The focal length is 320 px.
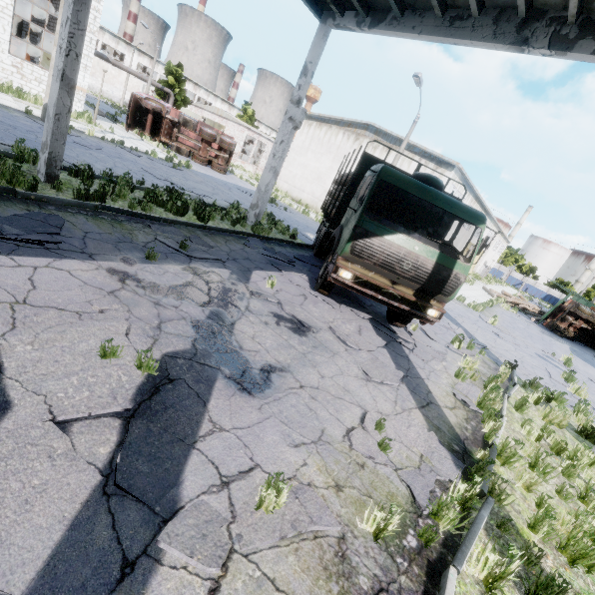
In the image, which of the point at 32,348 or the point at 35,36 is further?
the point at 35,36

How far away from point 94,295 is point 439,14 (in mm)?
11062

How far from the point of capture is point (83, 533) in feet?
7.41

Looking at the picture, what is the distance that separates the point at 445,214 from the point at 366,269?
11.5 ft

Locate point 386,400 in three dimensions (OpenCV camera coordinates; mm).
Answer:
(1523, 1740, 5444)

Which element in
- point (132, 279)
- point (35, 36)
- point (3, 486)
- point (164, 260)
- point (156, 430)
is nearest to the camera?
point (3, 486)

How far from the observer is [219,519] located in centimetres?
268

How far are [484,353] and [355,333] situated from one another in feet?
18.7

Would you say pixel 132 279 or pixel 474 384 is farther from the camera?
pixel 474 384

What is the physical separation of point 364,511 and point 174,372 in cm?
261

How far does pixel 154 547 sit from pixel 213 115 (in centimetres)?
4874

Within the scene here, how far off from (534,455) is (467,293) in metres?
22.1

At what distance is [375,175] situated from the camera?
7069mm

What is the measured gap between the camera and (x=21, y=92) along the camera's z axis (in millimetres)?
17115

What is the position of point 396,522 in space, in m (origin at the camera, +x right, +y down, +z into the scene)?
(1.04, 2.34, 3.38)

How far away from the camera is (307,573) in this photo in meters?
2.61

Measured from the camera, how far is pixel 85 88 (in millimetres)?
21373

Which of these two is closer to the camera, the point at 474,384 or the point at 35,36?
the point at 474,384

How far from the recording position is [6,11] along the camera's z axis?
57.1ft

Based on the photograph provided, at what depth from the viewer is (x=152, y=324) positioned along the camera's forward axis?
4607 millimetres

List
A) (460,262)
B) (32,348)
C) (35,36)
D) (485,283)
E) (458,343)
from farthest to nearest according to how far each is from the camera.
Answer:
(485,283), (35,36), (458,343), (460,262), (32,348)

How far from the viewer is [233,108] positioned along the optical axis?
235 ft

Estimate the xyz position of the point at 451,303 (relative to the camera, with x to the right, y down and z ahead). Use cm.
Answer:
(837, 31, 1713)
